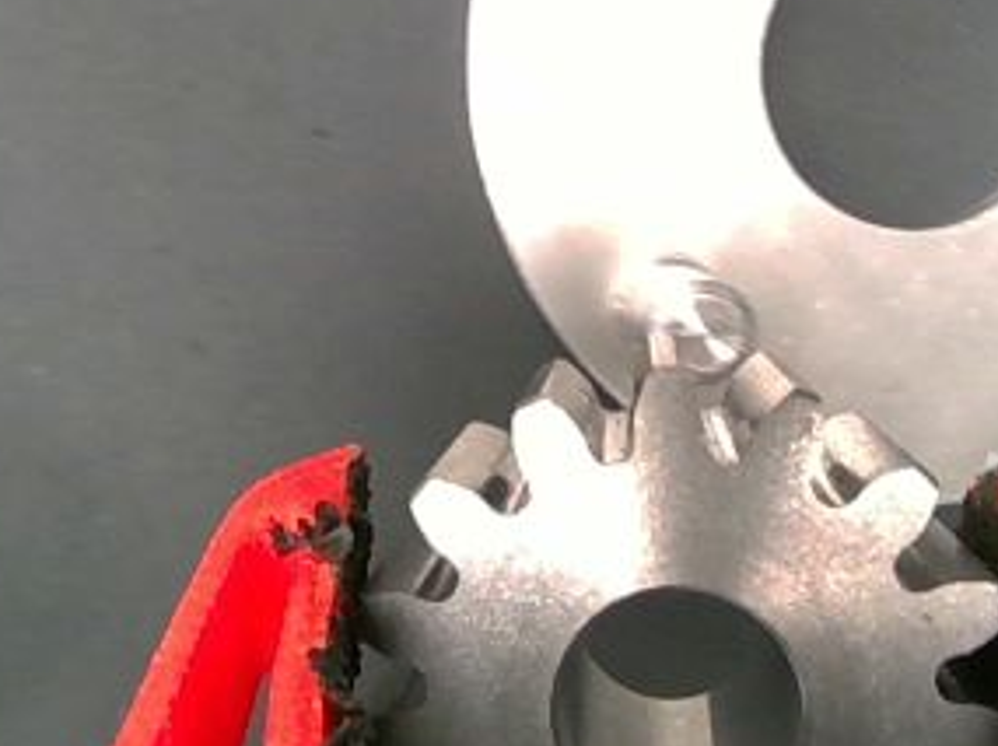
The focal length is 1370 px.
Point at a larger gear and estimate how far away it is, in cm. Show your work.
Location: (712, 555)
Edges: (412, 688), (941, 679)
Apparent size = √((941 - 412)² + (688 - 679)²) = 529 px
Real size ≈ 3.2 cm
Distance = focal length · real size / apparent size = 1370 · 3.2 / 529 = 8.3 cm
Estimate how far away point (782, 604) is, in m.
0.082
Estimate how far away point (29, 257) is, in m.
0.205
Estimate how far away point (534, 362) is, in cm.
21.4
